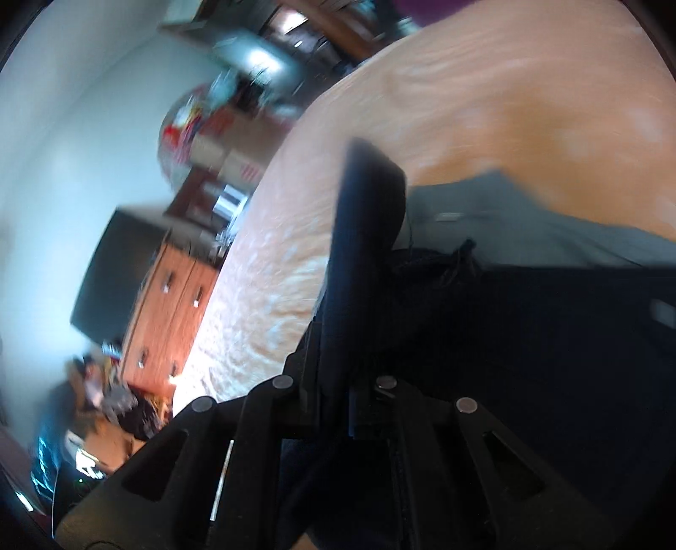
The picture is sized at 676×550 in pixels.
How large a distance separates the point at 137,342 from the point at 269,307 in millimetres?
1120

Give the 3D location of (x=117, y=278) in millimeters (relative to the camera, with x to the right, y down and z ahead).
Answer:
(-1274, 11, 1147)

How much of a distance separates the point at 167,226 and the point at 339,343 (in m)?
1.78

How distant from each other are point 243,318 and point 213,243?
4.202 feet

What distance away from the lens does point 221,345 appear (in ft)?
1.76

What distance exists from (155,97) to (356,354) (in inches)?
94.71

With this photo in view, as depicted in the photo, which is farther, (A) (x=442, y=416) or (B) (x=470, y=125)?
(B) (x=470, y=125)

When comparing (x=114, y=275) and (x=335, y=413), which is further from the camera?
(x=114, y=275)

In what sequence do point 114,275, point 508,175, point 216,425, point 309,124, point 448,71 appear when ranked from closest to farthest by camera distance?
point 216,425
point 508,175
point 448,71
point 309,124
point 114,275

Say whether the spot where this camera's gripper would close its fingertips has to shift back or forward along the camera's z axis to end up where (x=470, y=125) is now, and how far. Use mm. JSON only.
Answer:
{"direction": "forward", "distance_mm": 107}

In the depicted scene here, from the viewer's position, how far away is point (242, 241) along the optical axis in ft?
2.41

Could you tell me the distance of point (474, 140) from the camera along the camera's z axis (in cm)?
22.4

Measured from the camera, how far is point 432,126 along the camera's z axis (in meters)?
0.29

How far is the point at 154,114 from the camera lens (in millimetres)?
1371

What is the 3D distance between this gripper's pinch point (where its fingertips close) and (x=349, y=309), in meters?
0.04

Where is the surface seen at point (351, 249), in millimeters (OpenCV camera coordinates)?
(7, -11, 105)

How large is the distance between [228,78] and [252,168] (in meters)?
0.95

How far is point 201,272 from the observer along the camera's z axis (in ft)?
4.06

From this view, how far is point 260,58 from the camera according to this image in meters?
1.61

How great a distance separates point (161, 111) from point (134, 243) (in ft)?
3.64

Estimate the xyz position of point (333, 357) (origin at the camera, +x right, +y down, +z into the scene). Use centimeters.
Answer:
(-0.1, 2.8, 8.8)

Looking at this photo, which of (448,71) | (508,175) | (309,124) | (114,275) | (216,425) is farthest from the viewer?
(114,275)

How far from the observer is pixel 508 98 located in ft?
0.65

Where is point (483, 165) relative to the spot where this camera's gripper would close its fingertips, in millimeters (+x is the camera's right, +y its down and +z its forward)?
(140, -142, 74)

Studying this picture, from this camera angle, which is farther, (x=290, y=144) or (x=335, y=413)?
(x=290, y=144)

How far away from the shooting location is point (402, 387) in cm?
7.8

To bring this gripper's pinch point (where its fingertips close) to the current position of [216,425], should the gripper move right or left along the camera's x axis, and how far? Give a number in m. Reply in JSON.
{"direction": "left", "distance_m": 0.037}
